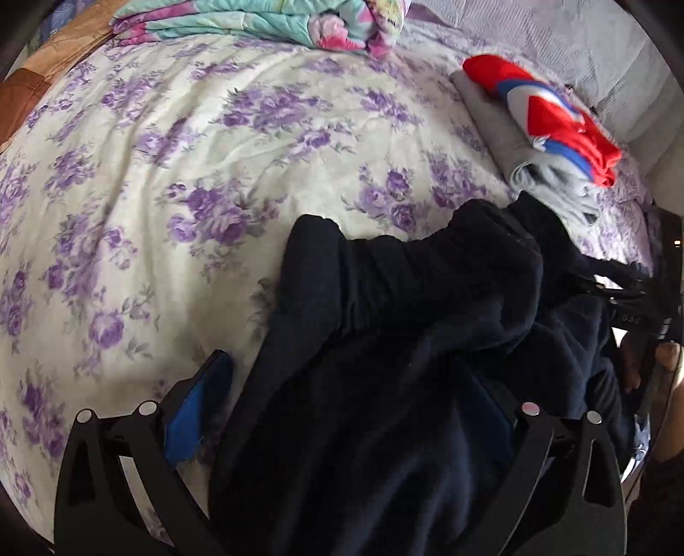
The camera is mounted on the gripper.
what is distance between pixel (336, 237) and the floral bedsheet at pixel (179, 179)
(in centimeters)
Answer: 9.4 cm.
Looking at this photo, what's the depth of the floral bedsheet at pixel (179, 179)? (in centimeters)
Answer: 11.6 cm.
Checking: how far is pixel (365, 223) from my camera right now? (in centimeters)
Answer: 13.1 cm.
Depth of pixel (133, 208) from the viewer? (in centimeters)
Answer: 10.3 cm.
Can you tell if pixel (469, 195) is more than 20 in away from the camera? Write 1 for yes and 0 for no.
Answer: 0
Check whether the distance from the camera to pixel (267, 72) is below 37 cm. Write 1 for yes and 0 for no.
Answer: 1
